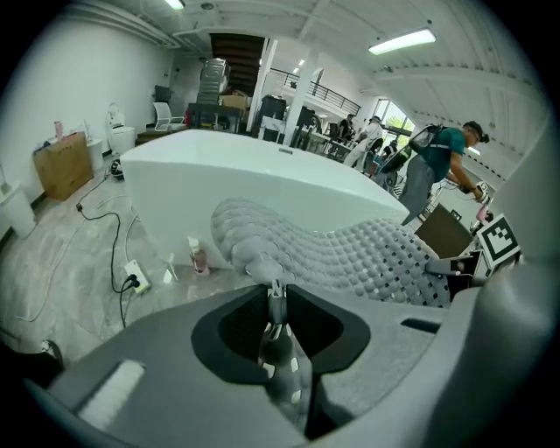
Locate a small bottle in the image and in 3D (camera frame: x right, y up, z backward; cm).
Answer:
(199, 256), at (-37.2, -16.7, -56.0)

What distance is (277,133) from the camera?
7.430ft

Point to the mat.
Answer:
[350,255]

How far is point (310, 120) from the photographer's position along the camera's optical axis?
256.3 cm

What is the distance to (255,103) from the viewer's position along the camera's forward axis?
233.8cm
